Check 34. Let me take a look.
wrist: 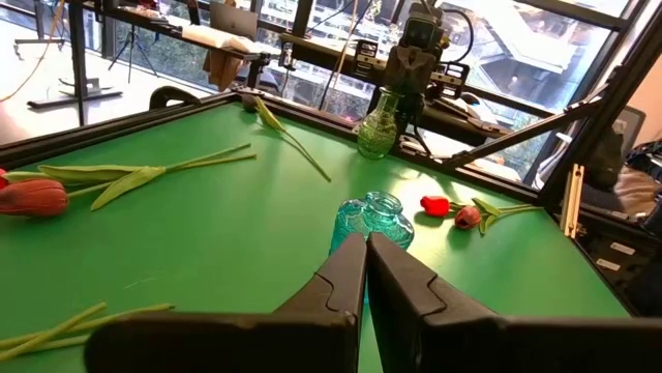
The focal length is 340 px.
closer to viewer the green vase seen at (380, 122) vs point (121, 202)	Point (121, 202).
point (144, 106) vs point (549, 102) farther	Point (549, 102).
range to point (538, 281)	0.44 meters.
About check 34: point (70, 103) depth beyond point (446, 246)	1.95 meters.
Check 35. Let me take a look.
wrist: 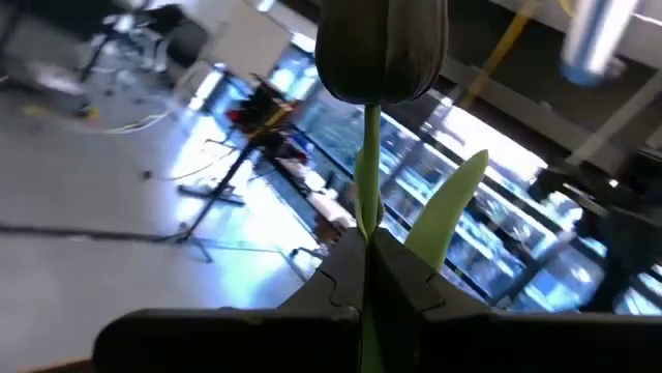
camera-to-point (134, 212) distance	2.21 meters.
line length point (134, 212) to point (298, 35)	2.65 meters.
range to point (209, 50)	3.88 meters.
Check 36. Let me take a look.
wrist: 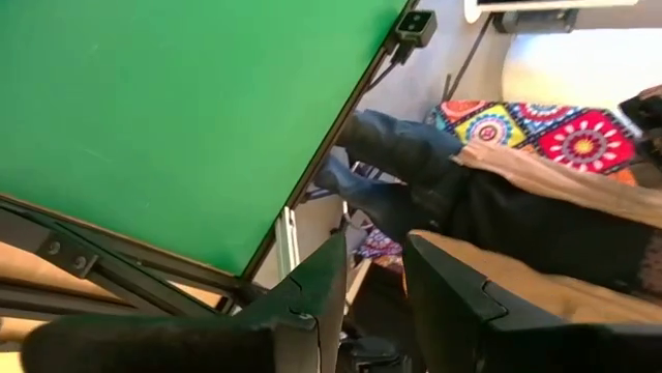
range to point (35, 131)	0.24 meters.
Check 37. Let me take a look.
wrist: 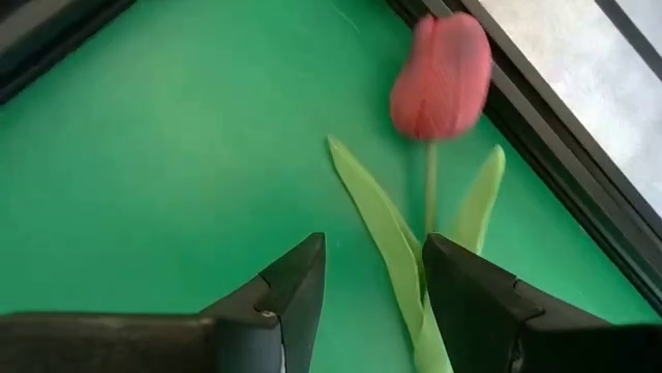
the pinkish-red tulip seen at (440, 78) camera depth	0.12 meters.
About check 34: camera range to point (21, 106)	2.17 meters.
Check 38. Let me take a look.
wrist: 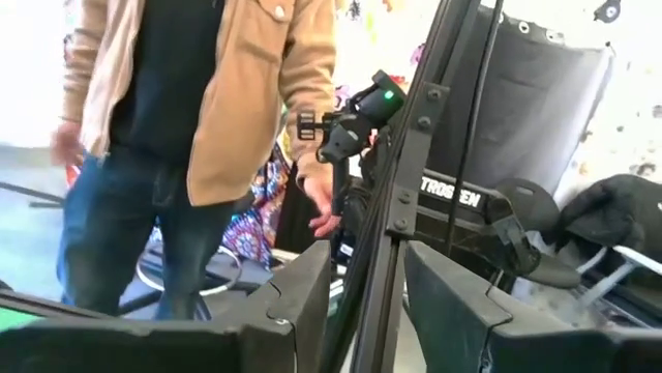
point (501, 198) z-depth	0.51 meters.
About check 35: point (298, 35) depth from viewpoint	3.80 meters.
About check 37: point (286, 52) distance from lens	0.14 meters.
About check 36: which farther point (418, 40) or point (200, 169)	Point (418, 40).
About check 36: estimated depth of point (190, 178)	0.33 meters.
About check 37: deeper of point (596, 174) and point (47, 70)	Point (596, 174).
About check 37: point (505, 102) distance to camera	0.14 meters.
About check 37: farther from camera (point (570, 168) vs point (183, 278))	Point (570, 168).
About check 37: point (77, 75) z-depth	0.12 meters.
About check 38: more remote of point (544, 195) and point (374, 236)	Point (544, 195).
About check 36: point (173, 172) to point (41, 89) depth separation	0.09 meters.
